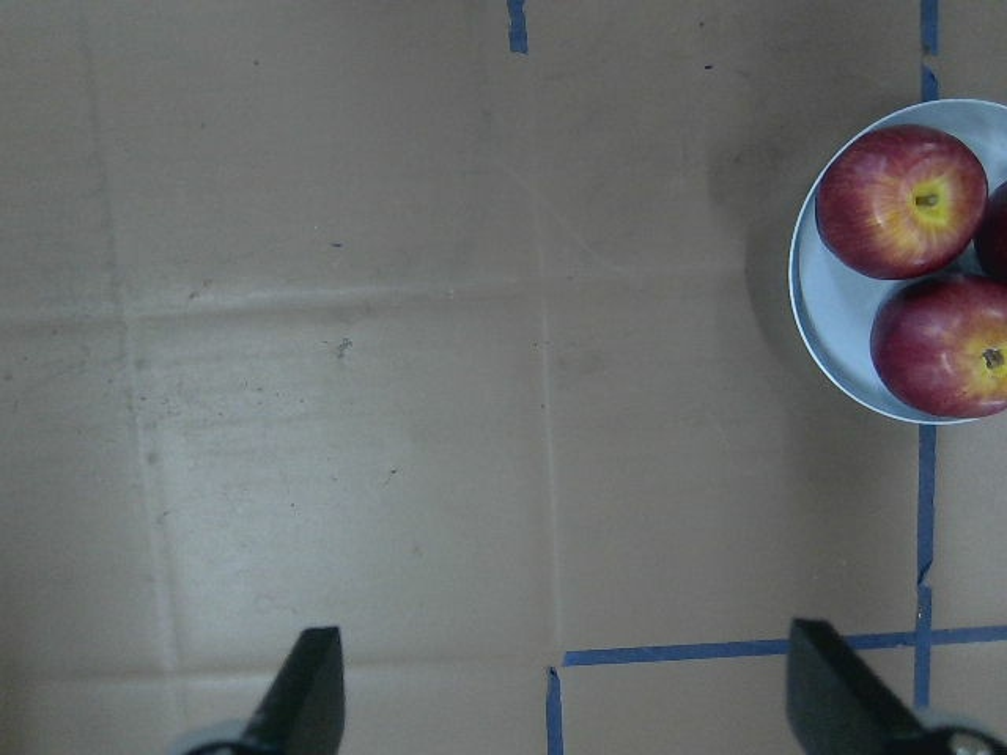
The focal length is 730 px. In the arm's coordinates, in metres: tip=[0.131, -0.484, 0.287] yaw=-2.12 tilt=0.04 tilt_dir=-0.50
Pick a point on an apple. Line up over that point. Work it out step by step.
Apple: at (900, 200)
Going straight down, the gripper lands at: (532, 444)
Gap right in the image ≈ 0.182 m
Gap up in the image ≈ 0.128 m
Image right, in the arm's axes = (cos(yaw), sin(yaw)) = (cos(-2.12), sin(-2.12)) = (-0.522, -0.853)
Image up, in the arm's axes = (-sin(yaw), cos(yaw)) = (0.853, -0.522)
Move = gap right × image right + gap up × image up = 0.182 × (-0.522, -0.853) + 0.128 × (0.853, -0.522) = (0.014, -0.222) m
Target = tip + move = (0.131, -0.484) + (0.014, -0.222) = (0.145, -0.706) m
Distance to move = √(0.014² + (-0.222)²) = 0.222 m
Already lined up (within 0.02 m)? 0.222 ≥ 0.02, so no
